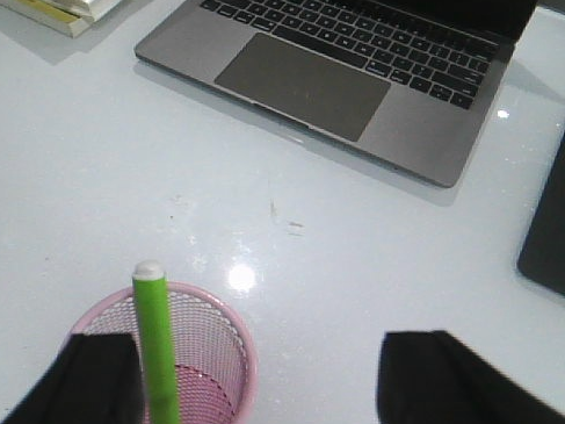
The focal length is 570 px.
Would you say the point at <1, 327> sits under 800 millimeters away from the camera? Yes.
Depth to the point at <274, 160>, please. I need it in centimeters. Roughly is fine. About 46 centimeters.
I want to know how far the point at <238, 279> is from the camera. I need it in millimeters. About 394 millimeters.
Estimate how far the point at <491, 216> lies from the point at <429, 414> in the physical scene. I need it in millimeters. About 389 millimeters.
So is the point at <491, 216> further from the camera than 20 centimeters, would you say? Yes.
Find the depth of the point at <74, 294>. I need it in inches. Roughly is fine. About 15 inches.
